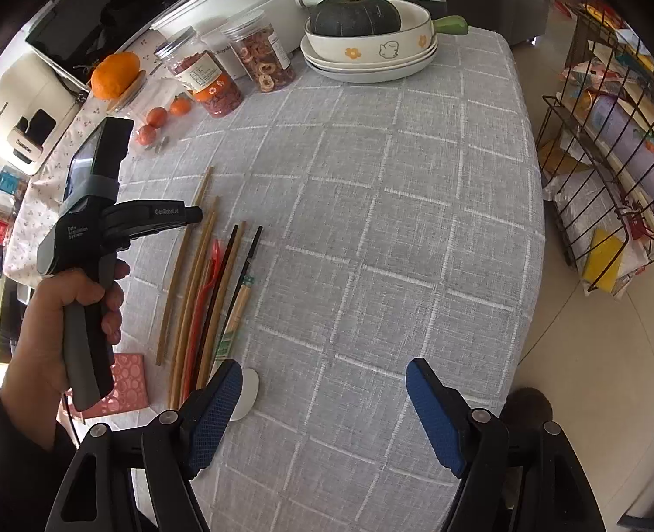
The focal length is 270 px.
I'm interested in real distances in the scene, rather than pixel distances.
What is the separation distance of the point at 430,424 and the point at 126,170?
22.09 inches

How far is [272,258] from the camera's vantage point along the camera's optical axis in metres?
0.237

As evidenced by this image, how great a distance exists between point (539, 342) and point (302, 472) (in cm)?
44.7

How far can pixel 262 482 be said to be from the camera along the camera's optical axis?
0.181 m

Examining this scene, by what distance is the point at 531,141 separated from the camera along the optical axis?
0.649 ft

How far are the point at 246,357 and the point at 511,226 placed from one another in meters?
0.256

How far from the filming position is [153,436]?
0.056 m

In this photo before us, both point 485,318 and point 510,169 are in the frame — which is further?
point 510,169

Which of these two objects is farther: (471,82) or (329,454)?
(471,82)

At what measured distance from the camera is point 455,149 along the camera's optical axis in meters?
0.218

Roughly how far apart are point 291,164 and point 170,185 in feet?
0.608

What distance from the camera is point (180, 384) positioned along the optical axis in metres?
0.228

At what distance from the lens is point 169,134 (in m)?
0.358

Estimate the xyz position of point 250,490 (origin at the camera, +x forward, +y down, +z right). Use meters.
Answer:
(0.180, 0.208, -0.073)

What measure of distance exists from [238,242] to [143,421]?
0.253m

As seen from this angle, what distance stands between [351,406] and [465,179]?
0.213 m

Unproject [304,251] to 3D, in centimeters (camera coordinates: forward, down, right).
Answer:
(23.0, -1.2, -1.9)

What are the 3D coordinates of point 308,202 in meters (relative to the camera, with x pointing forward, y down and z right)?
(0.243, -0.059, -0.017)

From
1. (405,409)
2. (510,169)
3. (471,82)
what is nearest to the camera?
(405,409)

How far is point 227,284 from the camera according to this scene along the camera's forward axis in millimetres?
242

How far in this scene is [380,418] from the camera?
0.577 feet

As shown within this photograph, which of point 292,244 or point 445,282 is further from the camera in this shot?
point 292,244

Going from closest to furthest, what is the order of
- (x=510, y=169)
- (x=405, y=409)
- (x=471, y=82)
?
(x=405, y=409) < (x=510, y=169) < (x=471, y=82)
